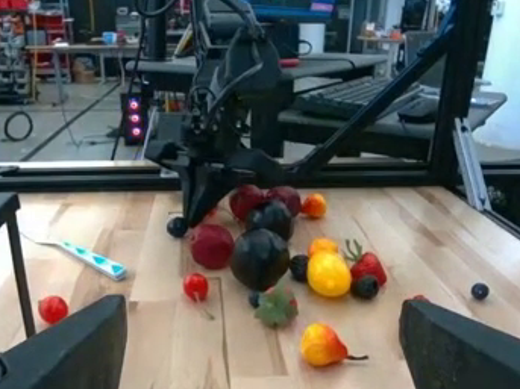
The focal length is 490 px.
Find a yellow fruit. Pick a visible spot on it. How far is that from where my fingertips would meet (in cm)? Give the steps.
Where the fingertips would meet: at (266, 317), depth ≈ 11.0 cm
Yellow fruit: at (329, 274), depth ≈ 45.5 cm
Ahead = object depth − fingertip depth = 45.5 − 11.0 = 34.5 cm
Right of the fingertips ≈ 9.0 cm
Down from the fingertips ≈ 2.1 cm
Total distance = √(ahead² + right² + down²) = √(34.5² + 9.0² + 2.1²) = 35.7 cm
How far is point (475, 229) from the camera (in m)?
0.605
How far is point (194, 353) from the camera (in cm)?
38.6
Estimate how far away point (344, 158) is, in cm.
83.3
